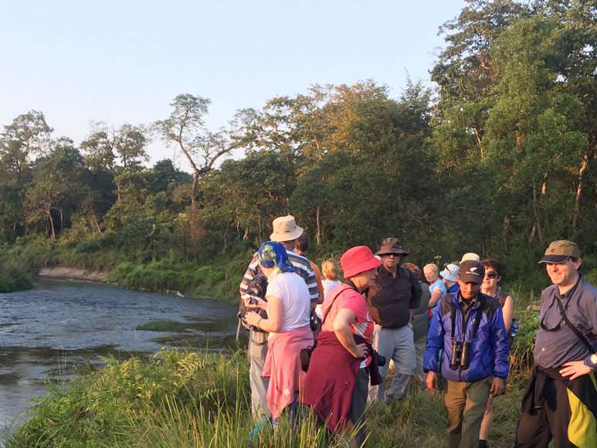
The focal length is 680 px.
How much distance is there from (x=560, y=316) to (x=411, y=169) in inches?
748

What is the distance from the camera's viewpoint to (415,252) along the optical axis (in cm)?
2181

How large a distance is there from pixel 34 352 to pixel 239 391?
31.4 feet

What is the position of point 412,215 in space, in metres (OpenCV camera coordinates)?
(3.67, -0.29, 22.31)

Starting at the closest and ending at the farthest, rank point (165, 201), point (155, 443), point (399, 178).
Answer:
point (155, 443), point (399, 178), point (165, 201)

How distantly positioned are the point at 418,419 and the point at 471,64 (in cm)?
2800

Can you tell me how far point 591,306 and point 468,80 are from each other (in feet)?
88.8

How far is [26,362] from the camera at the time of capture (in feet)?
42.4

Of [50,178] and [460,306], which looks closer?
[460,306]

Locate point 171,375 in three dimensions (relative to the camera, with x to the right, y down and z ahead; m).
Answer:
(-1.19, 1.42, 6.32)

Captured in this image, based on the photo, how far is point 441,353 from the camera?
5.01 meters

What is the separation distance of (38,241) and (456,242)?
1455 inches

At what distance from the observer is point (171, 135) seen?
155 feet

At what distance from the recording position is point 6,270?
1318 inches

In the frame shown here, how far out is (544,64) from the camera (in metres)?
24.1

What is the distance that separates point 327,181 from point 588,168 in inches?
391

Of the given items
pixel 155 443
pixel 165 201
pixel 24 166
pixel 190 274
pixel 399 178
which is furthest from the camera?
pixel 24 166

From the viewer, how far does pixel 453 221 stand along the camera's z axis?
73.8ft

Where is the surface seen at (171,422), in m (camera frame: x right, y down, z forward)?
(-0.83, 1.30, 4.44)

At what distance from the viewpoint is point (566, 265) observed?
4.22 metres

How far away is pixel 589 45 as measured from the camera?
25.5 meters

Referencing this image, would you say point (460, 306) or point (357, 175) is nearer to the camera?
point (460, 306)

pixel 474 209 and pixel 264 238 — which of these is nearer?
pixel 474 209
